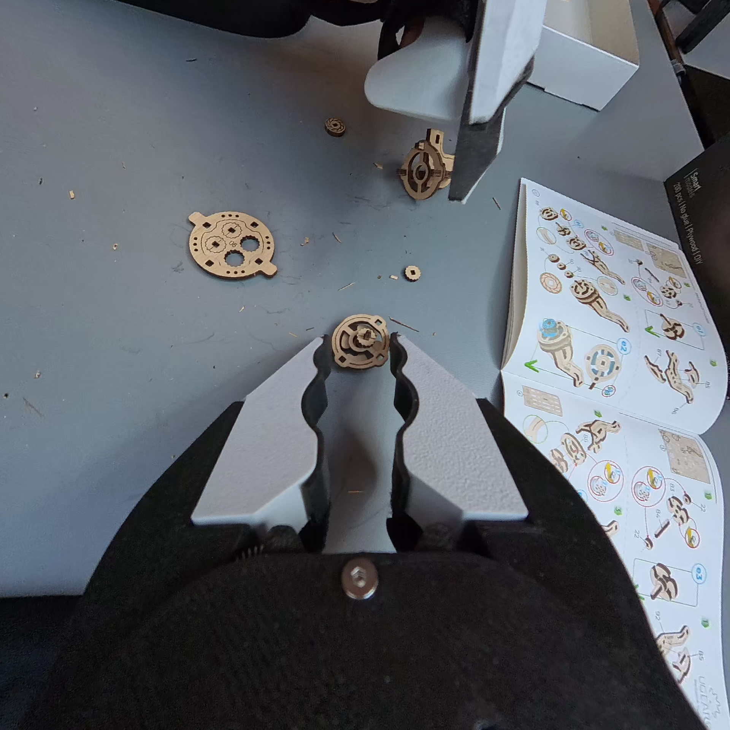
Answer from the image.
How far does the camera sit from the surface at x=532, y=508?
6.4 cm.
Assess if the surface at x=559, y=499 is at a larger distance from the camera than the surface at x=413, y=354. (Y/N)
N.
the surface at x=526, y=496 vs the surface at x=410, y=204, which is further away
The surface at x=410, y=204.
